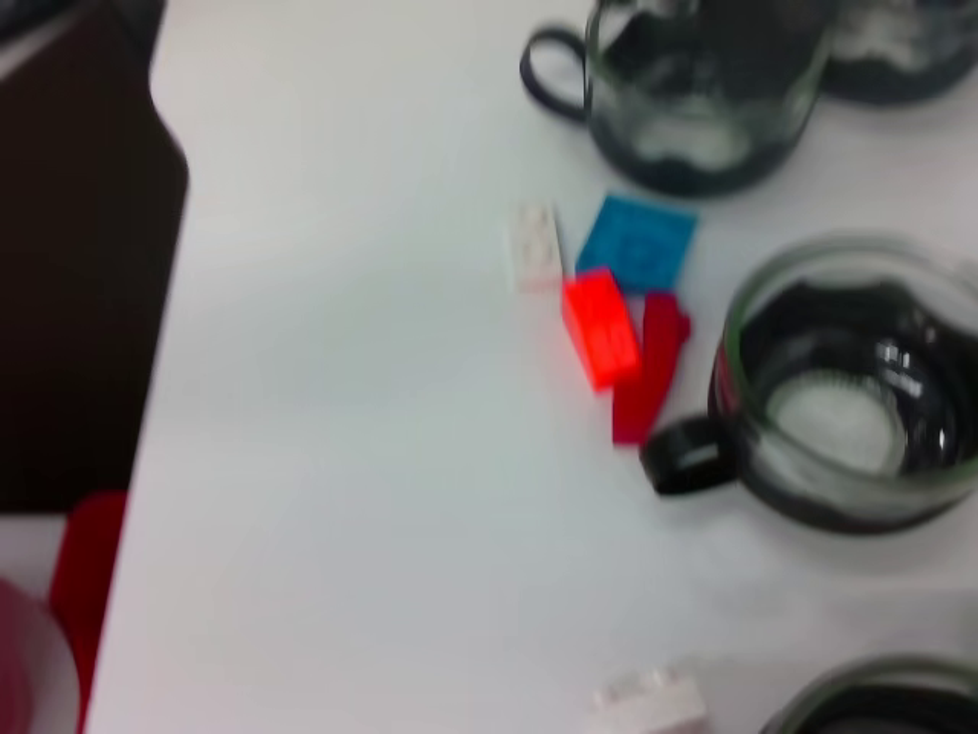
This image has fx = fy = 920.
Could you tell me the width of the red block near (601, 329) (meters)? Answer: approximately 0.018 meters
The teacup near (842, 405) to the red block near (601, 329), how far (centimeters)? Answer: approximately 7.4 centimeters
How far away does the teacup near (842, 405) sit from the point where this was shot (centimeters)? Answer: approximately 27.4 centimeters
